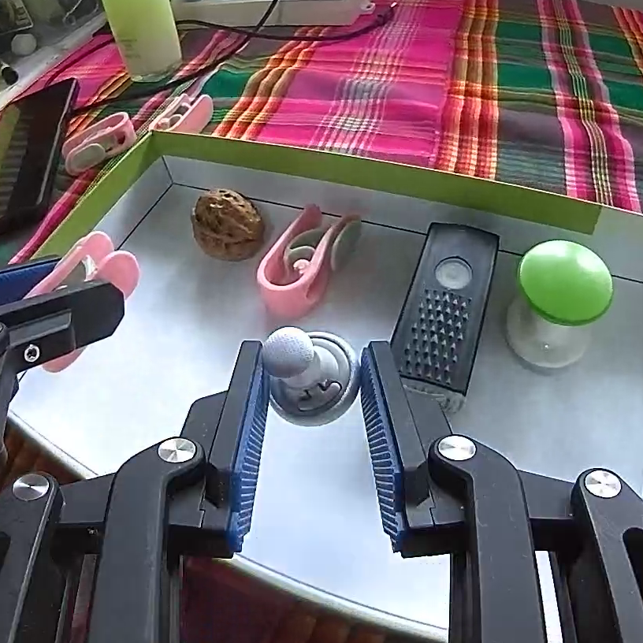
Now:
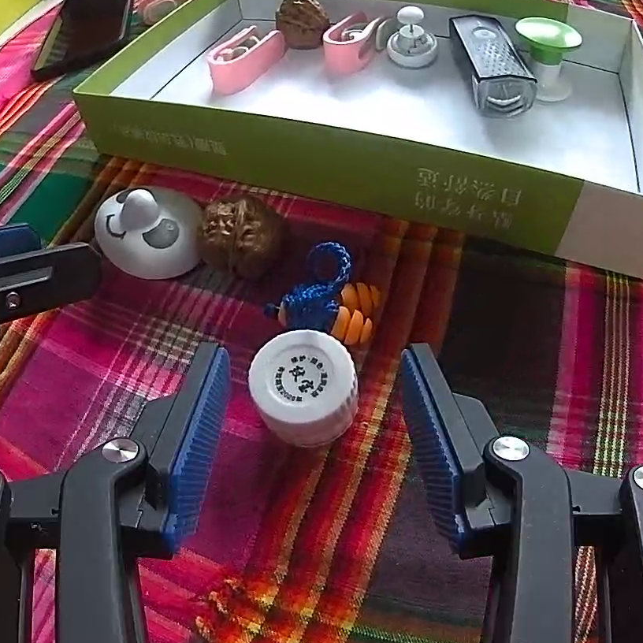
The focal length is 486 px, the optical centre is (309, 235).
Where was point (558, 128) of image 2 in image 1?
[555, 416]
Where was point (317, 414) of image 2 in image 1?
out of view
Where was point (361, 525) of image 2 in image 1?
out of view
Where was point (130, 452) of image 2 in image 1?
on the gripper
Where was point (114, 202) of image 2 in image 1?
hidden
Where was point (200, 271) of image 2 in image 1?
hidden
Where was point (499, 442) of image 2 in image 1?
on the gripper
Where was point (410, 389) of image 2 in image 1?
on the gripper
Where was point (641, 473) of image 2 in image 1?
on the gripper
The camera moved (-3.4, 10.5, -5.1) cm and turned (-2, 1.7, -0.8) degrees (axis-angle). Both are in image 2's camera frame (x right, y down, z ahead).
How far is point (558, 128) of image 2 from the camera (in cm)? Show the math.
Same point in image 1: (555, 416)
Lens distortion: too large to triangulate
Depth ≈ 19.0 cm
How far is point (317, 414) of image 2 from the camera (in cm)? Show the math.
Same point in image 1: out of view, so can't triangulate
Depth ≈ 10.7 cm
